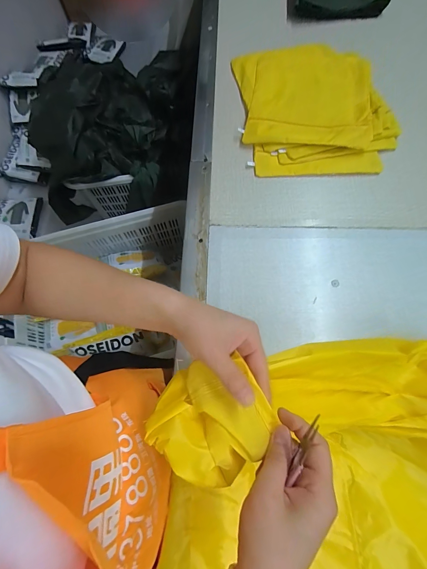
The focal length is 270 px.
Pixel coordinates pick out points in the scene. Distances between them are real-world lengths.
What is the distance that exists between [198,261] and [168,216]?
2.072 ft

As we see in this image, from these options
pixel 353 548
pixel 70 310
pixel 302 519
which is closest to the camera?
pixel 302 519

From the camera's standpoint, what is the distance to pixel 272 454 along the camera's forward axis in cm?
22.2

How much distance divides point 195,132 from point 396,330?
0.601m

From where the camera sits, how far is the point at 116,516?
0.238m

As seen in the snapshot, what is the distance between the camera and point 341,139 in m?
0.582

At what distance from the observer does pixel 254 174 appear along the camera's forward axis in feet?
1.933

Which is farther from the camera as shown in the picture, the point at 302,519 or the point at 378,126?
the point at 378,126

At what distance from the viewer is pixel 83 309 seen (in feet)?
0.932

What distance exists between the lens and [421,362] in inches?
14.66

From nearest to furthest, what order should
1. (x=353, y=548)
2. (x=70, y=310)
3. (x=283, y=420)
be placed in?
(x=283, y=420) → (x=70, y=310) → (x=353, y=548)

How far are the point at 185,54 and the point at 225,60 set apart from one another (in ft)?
1.567

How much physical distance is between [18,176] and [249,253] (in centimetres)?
162.9

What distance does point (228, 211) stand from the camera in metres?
0.558

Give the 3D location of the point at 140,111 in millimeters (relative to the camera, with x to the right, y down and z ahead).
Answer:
(-304, -725, 1131)

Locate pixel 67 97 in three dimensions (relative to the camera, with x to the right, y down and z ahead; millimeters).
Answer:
(-586, -754, 1088)

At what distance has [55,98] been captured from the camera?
3.684 ft

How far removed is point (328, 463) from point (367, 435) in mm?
252

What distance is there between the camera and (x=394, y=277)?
49.3cm

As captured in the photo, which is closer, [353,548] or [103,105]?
[353,548]

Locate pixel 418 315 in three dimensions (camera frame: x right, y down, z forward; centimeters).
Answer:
(35.2, 5.4, 46.5)

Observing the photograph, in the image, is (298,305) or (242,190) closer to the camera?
(298,305)

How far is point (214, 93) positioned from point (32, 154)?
51.62 inches
